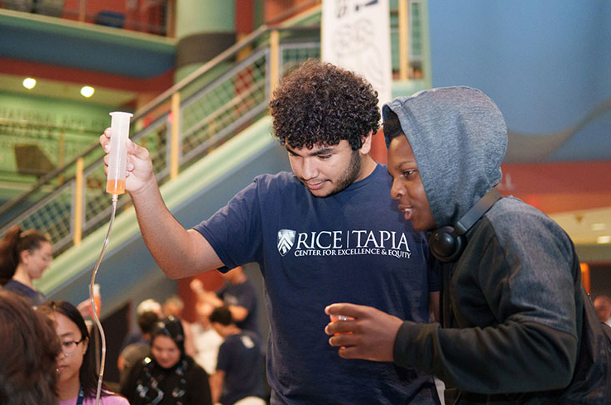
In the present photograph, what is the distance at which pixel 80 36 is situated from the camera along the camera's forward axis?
1112 centimetres

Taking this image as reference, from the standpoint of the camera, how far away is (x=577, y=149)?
6067 millimetres

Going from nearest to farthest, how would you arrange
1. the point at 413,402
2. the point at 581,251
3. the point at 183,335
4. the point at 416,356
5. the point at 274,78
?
the point at 416,356, the point at 413,402, the point at 183,335, the point at 274,78, the point at 581,251

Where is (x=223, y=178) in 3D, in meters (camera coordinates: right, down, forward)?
(-0.76, -0.22, 6.46)

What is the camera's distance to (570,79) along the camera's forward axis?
5.72 metres

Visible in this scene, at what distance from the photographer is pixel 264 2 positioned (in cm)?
1298

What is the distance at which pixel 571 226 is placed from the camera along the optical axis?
966 centimetres

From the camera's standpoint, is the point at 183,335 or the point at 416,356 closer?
the point at 416,356

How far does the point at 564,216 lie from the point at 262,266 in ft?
25.4

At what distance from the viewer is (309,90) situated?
196 cm

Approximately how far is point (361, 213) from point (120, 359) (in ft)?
17.3

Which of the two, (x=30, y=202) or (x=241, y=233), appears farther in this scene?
(x=30, y=202)

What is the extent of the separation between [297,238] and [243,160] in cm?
463

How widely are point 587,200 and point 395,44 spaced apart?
2510mm

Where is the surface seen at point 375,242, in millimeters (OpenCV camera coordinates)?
(190, 108, 1891)

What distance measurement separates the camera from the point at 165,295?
11564 millimetres

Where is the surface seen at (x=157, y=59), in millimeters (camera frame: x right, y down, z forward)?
(-2607, -2527, 12262)

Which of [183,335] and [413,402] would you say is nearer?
[413,402]

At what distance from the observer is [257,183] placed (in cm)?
210

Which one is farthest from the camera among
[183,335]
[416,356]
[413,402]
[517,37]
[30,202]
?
[30,202]

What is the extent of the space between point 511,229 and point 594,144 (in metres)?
5.32

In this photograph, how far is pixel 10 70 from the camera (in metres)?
11.6

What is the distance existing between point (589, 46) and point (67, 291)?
5035 mm
